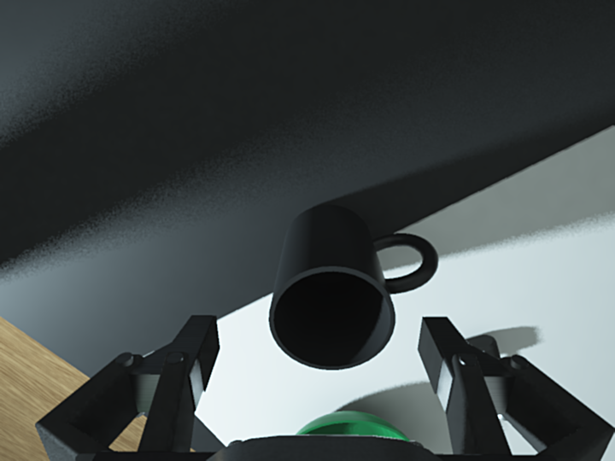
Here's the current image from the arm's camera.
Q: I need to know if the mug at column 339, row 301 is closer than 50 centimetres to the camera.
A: yes
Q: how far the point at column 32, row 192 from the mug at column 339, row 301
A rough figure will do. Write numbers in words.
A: twenty-six centimetres
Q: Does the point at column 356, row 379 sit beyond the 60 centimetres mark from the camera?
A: no
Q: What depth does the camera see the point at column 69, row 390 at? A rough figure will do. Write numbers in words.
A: one hundred sixty-five centimetres
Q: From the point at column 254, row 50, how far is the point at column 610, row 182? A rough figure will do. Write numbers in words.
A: twenty-eight centimetres
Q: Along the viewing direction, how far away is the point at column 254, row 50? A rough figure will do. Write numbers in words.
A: twenty-four centimetres
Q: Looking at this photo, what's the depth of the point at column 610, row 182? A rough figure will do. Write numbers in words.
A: twenty-six centimetres
